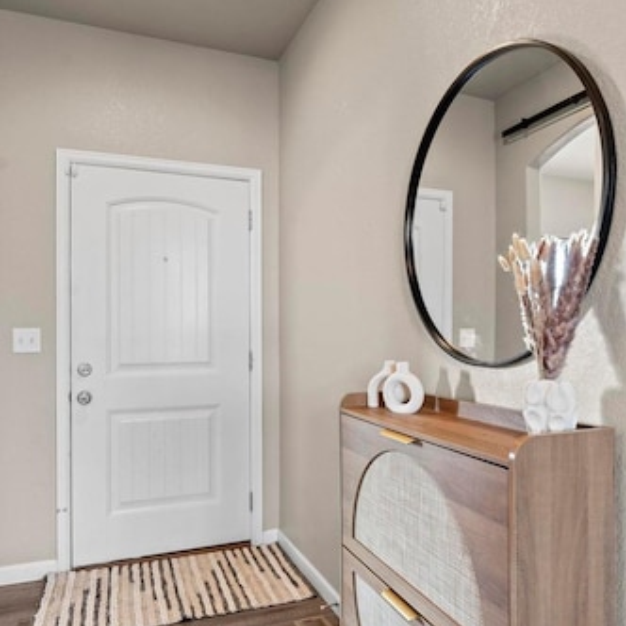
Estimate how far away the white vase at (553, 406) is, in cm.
100.0
